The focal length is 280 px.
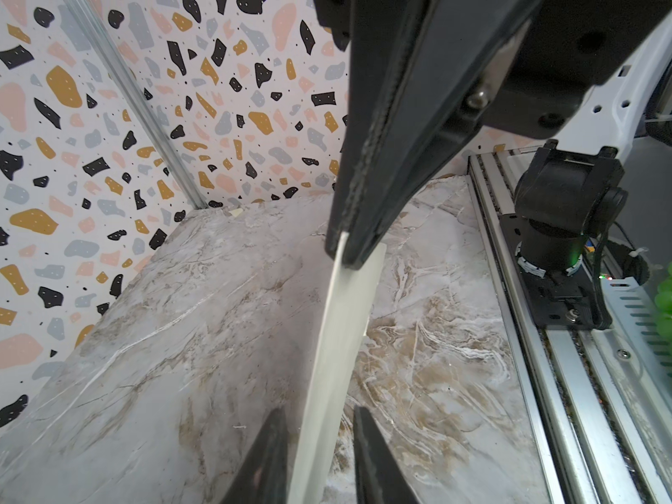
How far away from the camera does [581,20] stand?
0.084m

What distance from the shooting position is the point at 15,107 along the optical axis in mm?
460

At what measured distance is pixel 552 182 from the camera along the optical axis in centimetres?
30.8

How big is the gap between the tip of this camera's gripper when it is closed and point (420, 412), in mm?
254

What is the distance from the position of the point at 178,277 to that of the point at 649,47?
69.9 centimetres

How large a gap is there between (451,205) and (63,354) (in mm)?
771

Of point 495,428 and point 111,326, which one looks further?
point 111,326

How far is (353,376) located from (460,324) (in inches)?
5.87

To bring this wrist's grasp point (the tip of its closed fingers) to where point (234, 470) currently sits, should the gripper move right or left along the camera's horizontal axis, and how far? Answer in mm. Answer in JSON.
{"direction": "left", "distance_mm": 107}

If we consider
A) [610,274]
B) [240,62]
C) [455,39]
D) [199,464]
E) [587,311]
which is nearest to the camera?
[455,39]

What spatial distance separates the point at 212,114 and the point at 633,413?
82.8 centimetres

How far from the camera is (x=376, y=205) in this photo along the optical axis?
0.077 m

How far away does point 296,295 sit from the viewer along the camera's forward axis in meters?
0.461

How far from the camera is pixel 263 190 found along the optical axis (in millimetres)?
784

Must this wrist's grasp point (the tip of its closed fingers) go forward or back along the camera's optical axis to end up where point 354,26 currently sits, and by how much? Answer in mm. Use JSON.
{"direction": "back", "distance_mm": 19}

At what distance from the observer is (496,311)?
36.9cm

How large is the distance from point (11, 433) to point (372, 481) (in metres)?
0.634

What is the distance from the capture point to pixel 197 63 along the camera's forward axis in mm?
612

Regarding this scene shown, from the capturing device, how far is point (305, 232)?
0.580 m

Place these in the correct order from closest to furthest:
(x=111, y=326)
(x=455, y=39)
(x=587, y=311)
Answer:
(x=455, y=39), (x=587, y=311), (x=111, y=326)

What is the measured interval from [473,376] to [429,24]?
1.100ft

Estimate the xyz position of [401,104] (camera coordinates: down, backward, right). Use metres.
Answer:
(-0.033, -0.071, 0.016)

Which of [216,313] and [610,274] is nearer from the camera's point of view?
[610,274]

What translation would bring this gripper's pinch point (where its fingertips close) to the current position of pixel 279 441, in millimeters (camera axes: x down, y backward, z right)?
(-7, 17, -10)

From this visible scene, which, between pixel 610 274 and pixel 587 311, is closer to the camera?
pixel 587 311

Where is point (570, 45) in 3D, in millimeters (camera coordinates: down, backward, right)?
(-56, -90, 69)

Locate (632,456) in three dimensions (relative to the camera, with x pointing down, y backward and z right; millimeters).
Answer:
(163, -245, 252)
